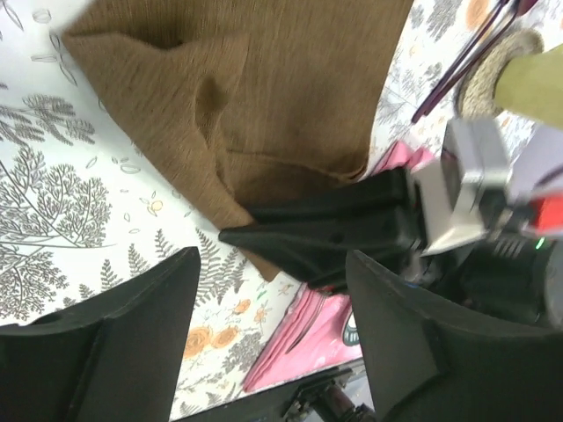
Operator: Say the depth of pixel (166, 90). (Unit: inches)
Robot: 6.2 inches
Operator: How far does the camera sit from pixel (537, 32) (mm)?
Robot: 416 millimetres
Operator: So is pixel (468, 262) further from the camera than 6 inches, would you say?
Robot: yes
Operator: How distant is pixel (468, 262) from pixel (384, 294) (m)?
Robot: 0.185 metres
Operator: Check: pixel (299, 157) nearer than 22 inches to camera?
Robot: yes
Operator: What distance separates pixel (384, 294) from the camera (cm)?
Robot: 9.5 centimetres
